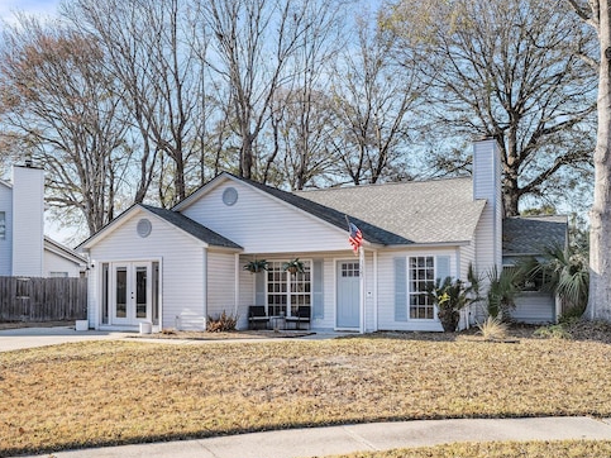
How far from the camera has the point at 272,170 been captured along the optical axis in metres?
35.2

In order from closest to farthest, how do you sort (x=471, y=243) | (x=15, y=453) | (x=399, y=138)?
(x=15, y=453), (x=471, y=243), (x=399, y=138)

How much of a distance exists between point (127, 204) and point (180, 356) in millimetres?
23990

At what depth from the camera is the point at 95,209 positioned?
30221mm

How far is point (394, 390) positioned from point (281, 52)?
2387 cm

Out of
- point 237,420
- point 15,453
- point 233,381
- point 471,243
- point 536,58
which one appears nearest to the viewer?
point 15,453

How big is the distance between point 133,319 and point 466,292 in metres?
9.97

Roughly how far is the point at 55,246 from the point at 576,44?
24.6 meters

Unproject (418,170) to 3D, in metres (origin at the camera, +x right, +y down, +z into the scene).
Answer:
(5.85, -3.05, 32.10)

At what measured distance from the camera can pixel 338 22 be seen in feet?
97.4

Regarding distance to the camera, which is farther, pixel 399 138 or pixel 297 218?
pixel 399 138

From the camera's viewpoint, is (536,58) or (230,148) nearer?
(536,58)

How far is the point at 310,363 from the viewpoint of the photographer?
428 inches

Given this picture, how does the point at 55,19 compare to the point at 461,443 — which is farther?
the point at 55,19

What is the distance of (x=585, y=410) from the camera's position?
24.3 ft

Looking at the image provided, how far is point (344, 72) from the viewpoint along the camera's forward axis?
31744 mm

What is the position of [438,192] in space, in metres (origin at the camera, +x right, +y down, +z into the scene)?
(4.51, -1.22, 20.96)

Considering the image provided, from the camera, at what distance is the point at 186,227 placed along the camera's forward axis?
1810 centimetres

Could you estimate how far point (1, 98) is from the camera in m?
28.9

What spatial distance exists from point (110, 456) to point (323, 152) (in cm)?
2911

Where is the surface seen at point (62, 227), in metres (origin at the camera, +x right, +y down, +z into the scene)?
(-13.75, -0.10, 34.84)

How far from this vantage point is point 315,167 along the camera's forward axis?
34184 millimetres

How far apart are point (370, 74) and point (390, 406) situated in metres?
26.0
